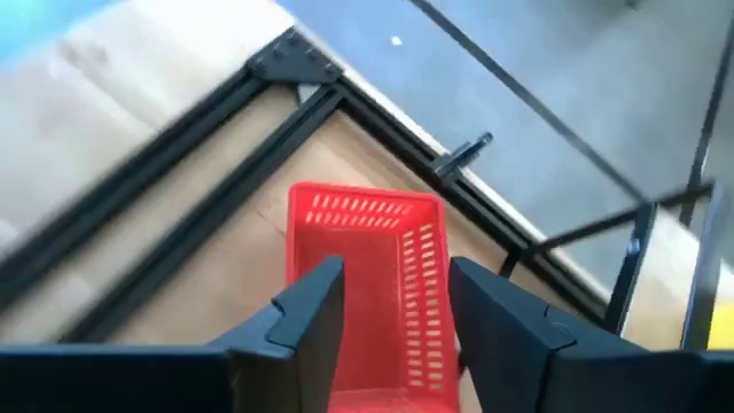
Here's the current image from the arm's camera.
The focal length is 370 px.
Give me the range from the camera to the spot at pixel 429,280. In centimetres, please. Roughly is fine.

28 cm

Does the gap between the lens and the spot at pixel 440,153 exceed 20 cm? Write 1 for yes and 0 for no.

1

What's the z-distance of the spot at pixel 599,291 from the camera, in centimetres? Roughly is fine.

36 cm

